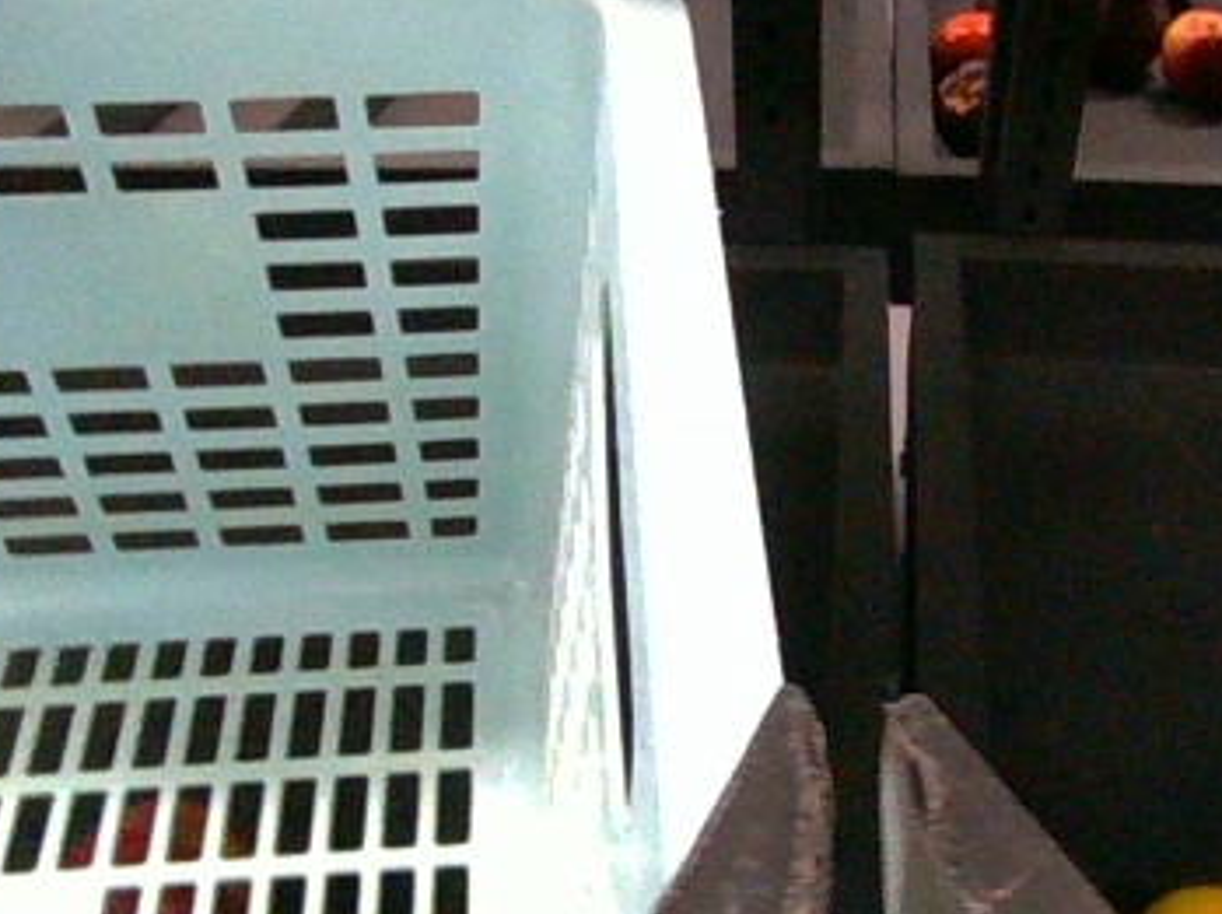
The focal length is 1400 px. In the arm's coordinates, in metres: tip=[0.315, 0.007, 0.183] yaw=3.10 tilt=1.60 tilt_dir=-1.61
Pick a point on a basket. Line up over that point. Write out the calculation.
Basket: at (660, 278)
Going straight down, the gripper lands at: (842, 742)
Offset right in the image ≈ -0.021 m
Offset up in the image ≈ 0.140 m
Image right, in the arm's axes = (cos(yaw), sin(yaw)) = (cos(3.10), sin(3.10)) = (-0.999, 0.042)
Image up, in the arm's axes = (-sin(yaw), cos(yaw)) = (-0.042, -0.999)
Move = offset right * image right + offset up * image up = -0.021 * (-0.999, 0.042) + 0.140 * (-0.042, -0.999) = (0.015, -0.141) m
Target = tip + move = (0.315, 0.007) + (0.015, -0.141) = (0.330, -0.134) m
Distance to move = sqrt(0.015^2 + (-0.141)^2) = 0.142 m
Lined up before the move (within 0.02 m)? 0.142 >= 0.02, so no
